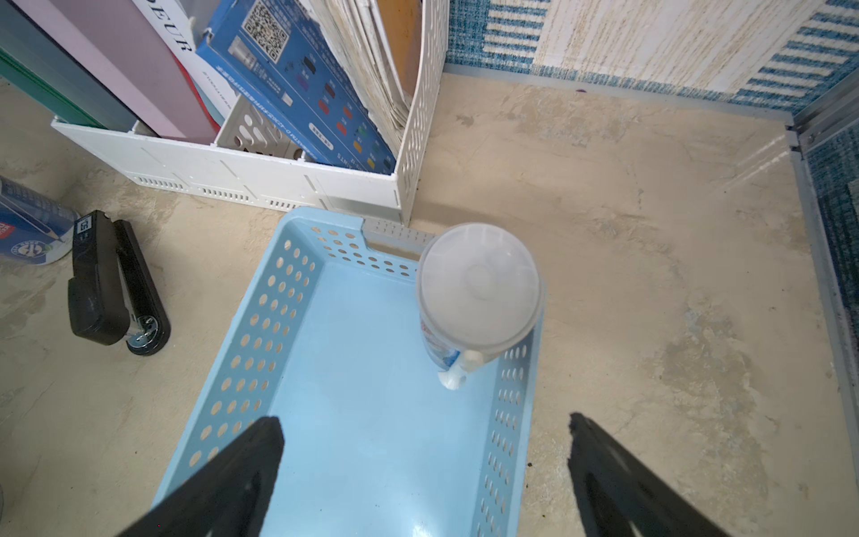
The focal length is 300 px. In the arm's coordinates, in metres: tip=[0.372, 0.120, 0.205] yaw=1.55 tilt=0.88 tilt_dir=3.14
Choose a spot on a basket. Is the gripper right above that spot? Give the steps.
Basket: pixel (407, 455)
Going straight down, the gripper lands at: (428, 421)
Gap right in the image ≈ -0.017 m
Gap up in the image ≈ -0.025 m
Image right, in the arm's axes = (cos(yaw), sin(yaw)) = (cos(1.55), sin(1.55)) = (0.021, 1.000)
Image up, in the arm's axes = (-sin(yaw), cos(yaw)) = (-1.000, 0.021)
Move = gap right × image right + gap up × image up = -0.017 × (0.021, 1.000) + (-0.025) × (-1.000, 0.021) = (0.025, -0.018) m
New position = tip + move = (0.372, 0.120) + (0.025, -0.018) = (0.397, 0.102) m
Length of the move = √(0.025² + (-0.018)²) = 0.031 m
Lined up (within 0.02 m)? 0.031 ≥ 0.02, so no
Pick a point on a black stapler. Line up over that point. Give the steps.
Black stapler: pixel (112, 284)
Going straight down, the gripper lands at: (428, 421)
Gap right in the image ≈ -0.291 m
Gap up in the image ≈ 0.102 m
Image right, in the arm's axes = (cos(yaw), sin(yaw)) = (cos(1.55), sin(1.55)) = (0.021, 1.000)
Image up, in the arm's axes = (-sin(yaw), cos(yaw)) = (-1.000, 0.021)
Move = gap right × image right + gap up × image up = -0.291 × (0.021, 1.000) + 0.102 × (-1.000, 0.021) = (-0.108, -0.289) m
New position = tip + move = (0.372, 0.120) + (-0.108, -0.289) = (0.264, -0.169) m
Length of the move = √((-0.108)² + (-0.289)²) = 0.309 m
Already lined up (within 0.02 m)? 0.309 ≥ 0.02, so no
